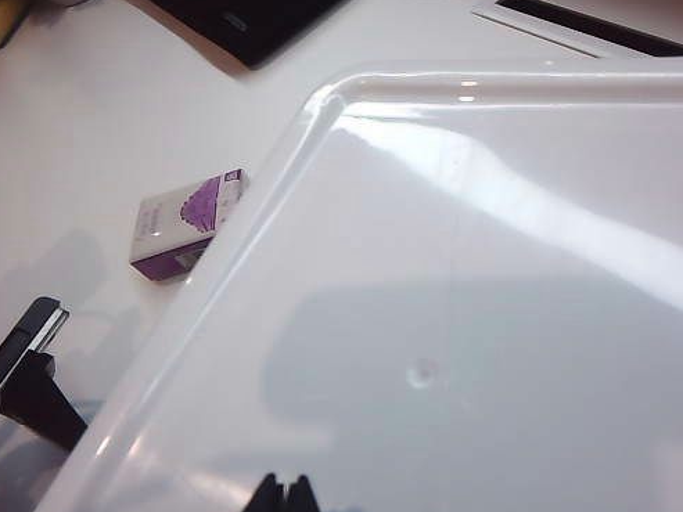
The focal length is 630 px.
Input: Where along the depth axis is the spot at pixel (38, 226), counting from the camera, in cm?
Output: 49.7 centimetres
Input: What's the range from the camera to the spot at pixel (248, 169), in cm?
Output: 44.3 centimetres
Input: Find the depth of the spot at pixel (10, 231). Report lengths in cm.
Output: 50.8 centimetres
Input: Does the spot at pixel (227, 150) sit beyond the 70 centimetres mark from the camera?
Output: No
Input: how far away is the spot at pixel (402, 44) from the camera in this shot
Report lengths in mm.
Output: 463 millimetres
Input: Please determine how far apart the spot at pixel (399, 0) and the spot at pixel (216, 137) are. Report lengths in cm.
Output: 18.1 centimetres
